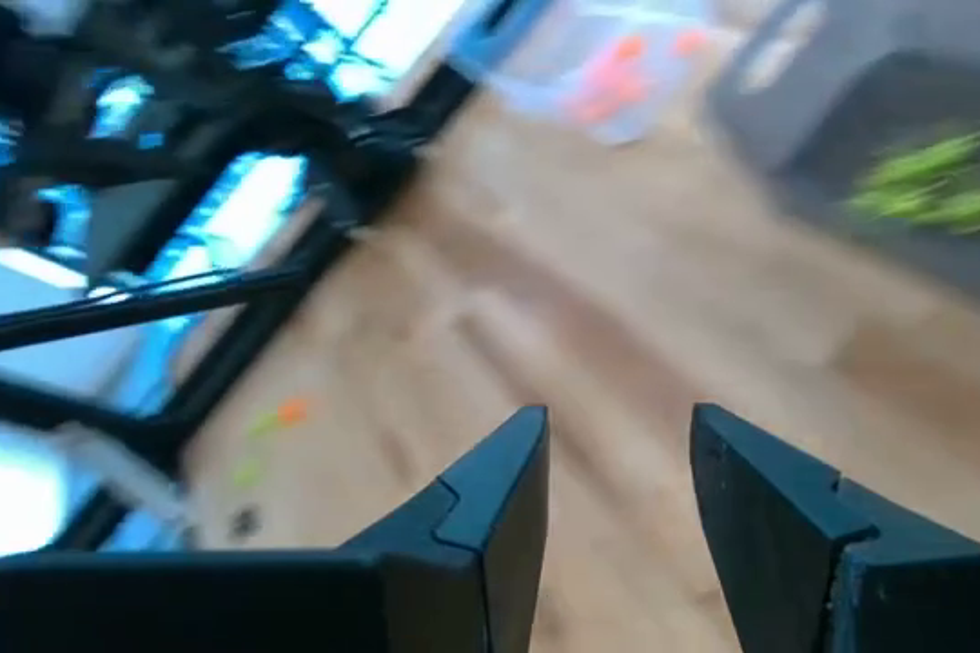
How much more forward travel do the fingers need to be level with the green bin at (970, 182)?
[A] 2 centimeters
[B] 4 centimeters
[C] 20 centimeters
[D] 9 centimeters
C

In tool terms, how much left/right and up/down until the tool tip points at the green bin at (970, 182)?
[A] 19 centimeters left and 2 centimeters up
[B] 19 centimeters left and 2 centimeters down
[C] 19 centimeters right and 2 centimeters up
[D] 19 centimeters right and 2 centimeters down
C

